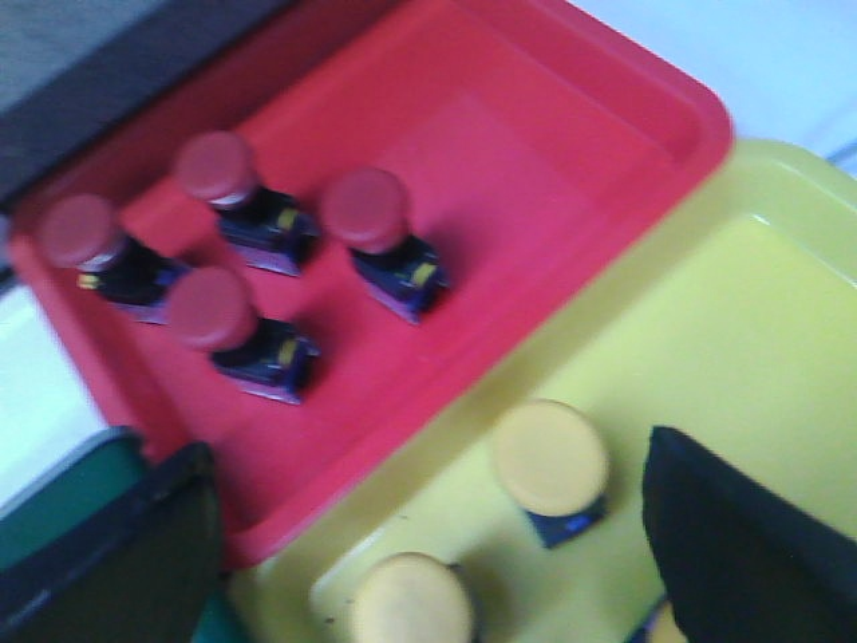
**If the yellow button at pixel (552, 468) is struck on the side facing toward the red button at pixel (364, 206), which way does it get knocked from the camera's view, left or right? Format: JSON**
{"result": "right"}

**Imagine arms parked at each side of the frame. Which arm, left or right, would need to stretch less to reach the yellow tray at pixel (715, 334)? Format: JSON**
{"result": "right"}

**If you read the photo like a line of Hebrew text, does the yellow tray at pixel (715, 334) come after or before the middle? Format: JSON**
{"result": "before"}

